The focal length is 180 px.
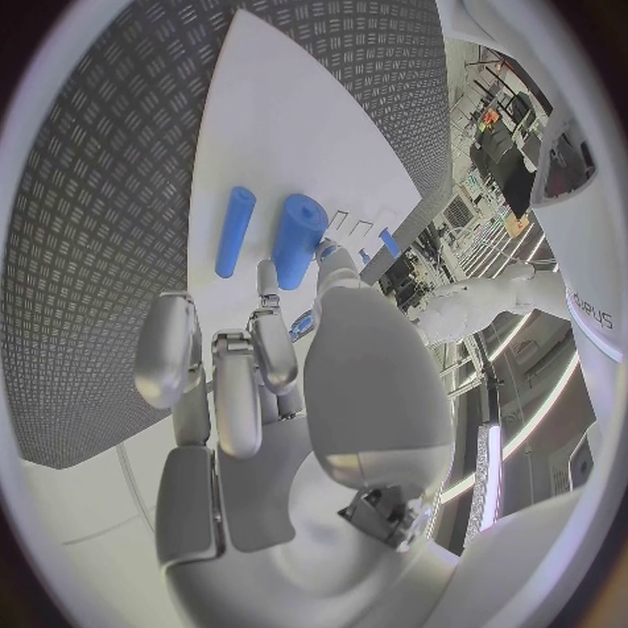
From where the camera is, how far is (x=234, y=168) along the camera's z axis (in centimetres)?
8.5

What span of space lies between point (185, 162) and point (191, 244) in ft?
0.162

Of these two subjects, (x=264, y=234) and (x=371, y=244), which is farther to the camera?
(x=371, y=244)

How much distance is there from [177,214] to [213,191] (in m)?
0.025

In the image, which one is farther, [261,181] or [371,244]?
[371,244]

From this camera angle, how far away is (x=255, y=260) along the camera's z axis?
15.8cm

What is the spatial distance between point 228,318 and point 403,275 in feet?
5.505

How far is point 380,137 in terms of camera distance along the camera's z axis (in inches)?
5.05

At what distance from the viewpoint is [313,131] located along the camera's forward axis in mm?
94

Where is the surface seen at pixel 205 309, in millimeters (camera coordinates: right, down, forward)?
(-113, -4, 164)

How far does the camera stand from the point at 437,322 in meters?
0.333

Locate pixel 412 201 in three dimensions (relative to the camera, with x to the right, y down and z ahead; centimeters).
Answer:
(18.6, -16.9, 28.0)

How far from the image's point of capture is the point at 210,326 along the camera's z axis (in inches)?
7.47

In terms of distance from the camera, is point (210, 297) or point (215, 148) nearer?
point (215, 148)

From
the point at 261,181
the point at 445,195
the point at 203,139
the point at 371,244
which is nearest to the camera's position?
the point at 203,139

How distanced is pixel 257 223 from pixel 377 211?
0.584 ft

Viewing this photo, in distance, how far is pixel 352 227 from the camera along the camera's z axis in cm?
21.9

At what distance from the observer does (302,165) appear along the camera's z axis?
4.38 inches

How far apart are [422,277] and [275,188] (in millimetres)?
1847

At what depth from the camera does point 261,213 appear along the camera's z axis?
12.4cm

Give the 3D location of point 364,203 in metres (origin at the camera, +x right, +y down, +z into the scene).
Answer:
(0.062, -0.106, 0.194)

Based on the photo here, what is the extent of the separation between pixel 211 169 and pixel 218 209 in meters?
0.025

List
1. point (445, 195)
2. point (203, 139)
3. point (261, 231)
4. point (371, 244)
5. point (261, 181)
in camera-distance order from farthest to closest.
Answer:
1. point (445, 195)
2. point (371, 244)
3. point (261, 231)
4. point (261, 181)
5. point (203, 139)
